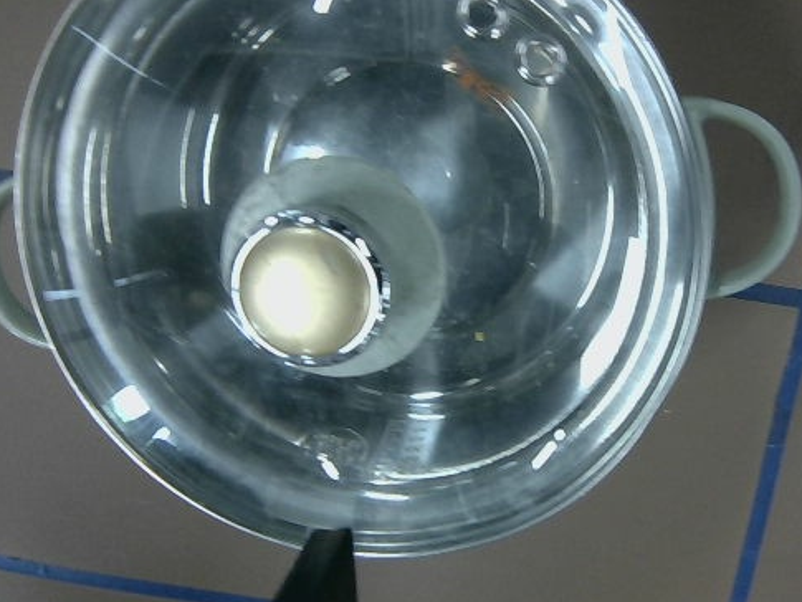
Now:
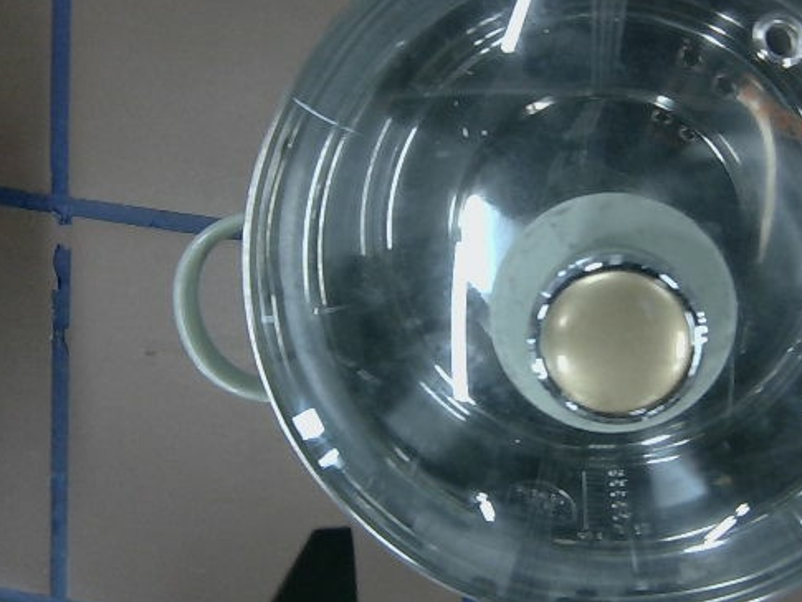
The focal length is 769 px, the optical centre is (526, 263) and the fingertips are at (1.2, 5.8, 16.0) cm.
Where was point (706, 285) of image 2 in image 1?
[414, 243]
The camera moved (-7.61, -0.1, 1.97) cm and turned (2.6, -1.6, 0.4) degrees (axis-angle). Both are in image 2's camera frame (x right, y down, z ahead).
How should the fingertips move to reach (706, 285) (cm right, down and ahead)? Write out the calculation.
Same point in image 1: (414, 243)
Lens distortion: small
Without the rotation = (414, 243) rotated by (-2.6, 1.6, -0.4) degrees = (436, 279)
Disparity in x = 436 - 706 = -270 px
Pixels from centre = 436 - 526 = -90 px
Depth = (focal length * move right - pixels from centre * move ahead) / disparity = (769 * (-7.61) - (-90) * 1.97) / (-270) = (-5852.09 - (-177.3)) / (-270) = -5674.79 / (-270) = 21.0 cm
Right of the camera = (x - centre x) * depth / focal length = (706 - 526) * 21.0 / 769 = 4.9 cm
Down from the camera = (y - centre y) * depth / focal length = (285 - 263) * 21.0 / 769 = 0.6 cm
Offset = (right, down, depth) - fingertips = (4.9, 0.6, 21.0) - (1.2, 5.8, 16.0) = (3.7, -5.2, 5.0) cm
Between the fingers? no
